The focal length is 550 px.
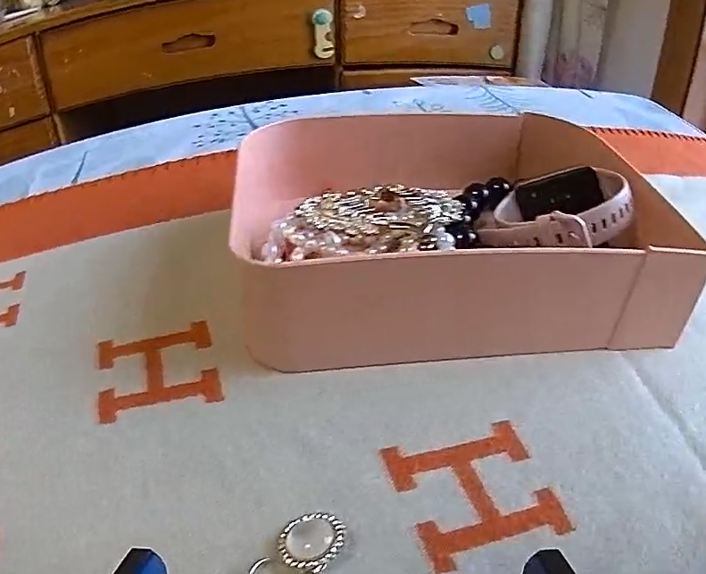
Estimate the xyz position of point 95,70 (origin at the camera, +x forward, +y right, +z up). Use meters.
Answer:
(0.811, -0.421, 0.391)

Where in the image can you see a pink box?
(458, 310)

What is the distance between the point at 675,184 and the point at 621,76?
27.83 inches

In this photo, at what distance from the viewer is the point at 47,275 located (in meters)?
0.244

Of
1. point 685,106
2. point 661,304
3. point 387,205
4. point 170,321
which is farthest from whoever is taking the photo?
point 685,106

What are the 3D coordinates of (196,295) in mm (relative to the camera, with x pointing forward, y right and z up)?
(227, -66, -2)

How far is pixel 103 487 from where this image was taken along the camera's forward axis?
15.2 cm

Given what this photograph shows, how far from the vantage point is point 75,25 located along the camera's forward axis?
752 mm

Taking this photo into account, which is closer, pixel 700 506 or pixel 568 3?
pixel 700 506

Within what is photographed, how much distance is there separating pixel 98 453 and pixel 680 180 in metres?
0.395

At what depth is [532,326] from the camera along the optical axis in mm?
191

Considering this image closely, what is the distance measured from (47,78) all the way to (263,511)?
36.15 inches

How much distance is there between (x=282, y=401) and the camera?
180 millimetres

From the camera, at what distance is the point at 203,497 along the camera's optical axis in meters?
0.150

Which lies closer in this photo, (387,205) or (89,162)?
(387,205)

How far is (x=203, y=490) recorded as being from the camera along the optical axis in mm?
152

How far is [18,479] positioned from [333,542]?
0.362 feet

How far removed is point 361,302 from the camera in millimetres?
175

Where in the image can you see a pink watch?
(565, 207)

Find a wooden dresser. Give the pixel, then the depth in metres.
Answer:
[199, 51], 0.846 metres
